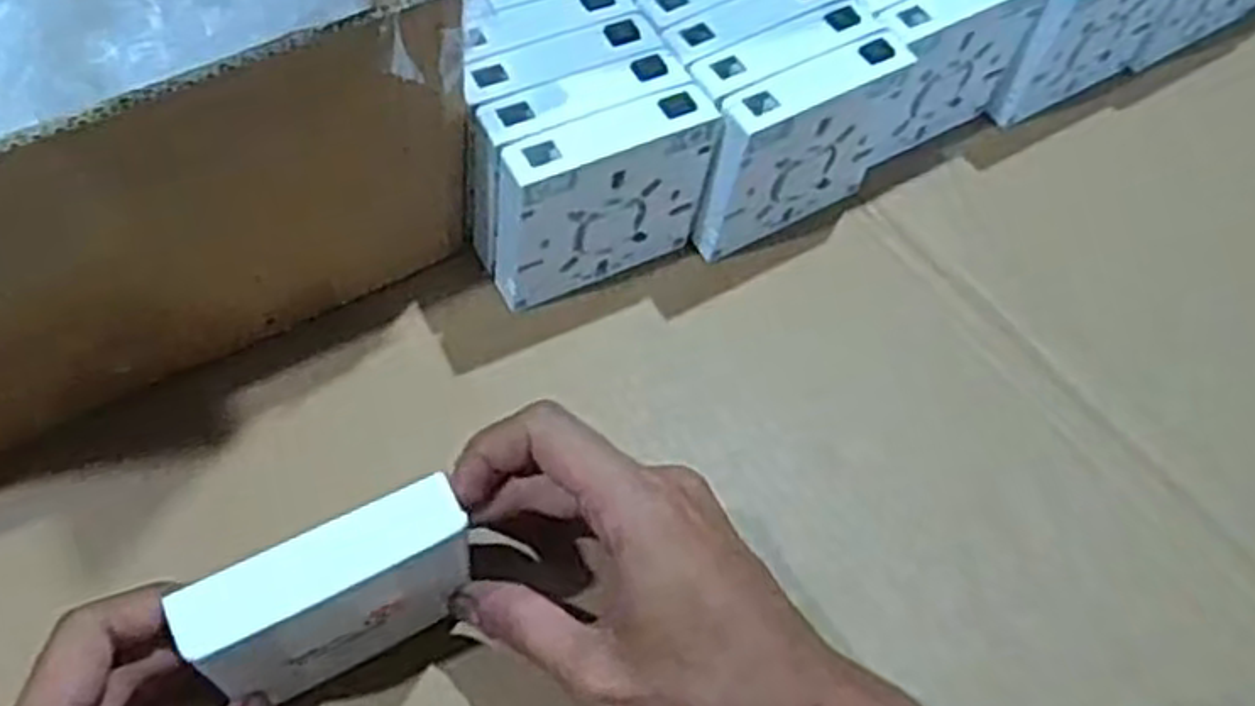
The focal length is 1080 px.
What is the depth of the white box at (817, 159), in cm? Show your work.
Endpoints: (890, 32), (703, 257)
Real size ~ 12.3 cm
Size in pixels = sqrt((890 - 703)**2 + (257 - 32)**2) = 293 px
Distance = focal length * real size / size in pixels = 1080 * 12.3 / 293 = 45.3 cm
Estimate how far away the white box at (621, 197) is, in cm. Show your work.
Endpoints: (494, 229), (716, 149)
Real size ~ 9.5 cm
Size in pixels = sqrt((716 - 494)**2 + (229 - 149)**2) = 236 px
Distance = focal length * real size / size in pixels = 1080 * 9.5 / 236 = 43.5 cm
